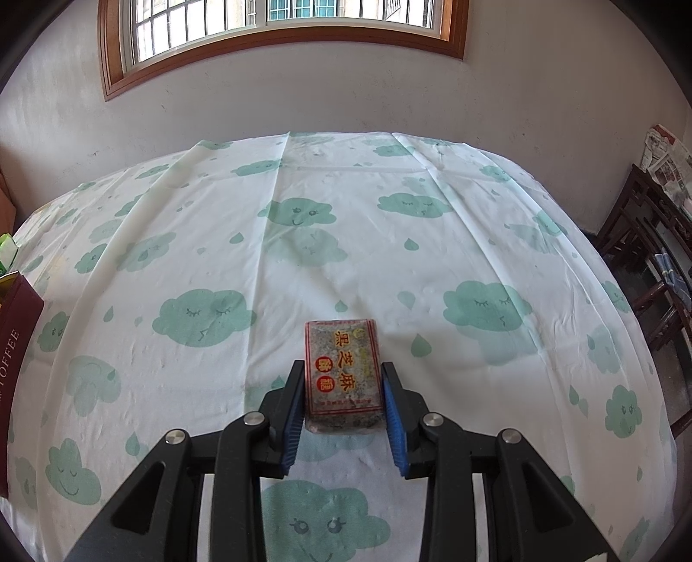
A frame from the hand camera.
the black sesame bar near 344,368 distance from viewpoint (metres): 0.109
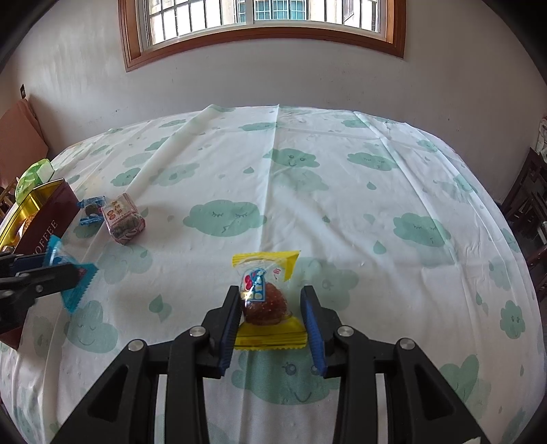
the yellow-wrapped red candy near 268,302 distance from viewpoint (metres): 0.099
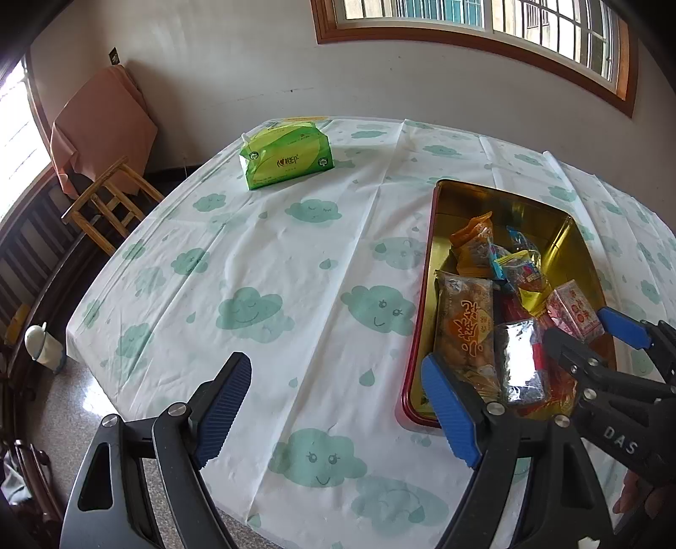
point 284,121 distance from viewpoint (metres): 0.581
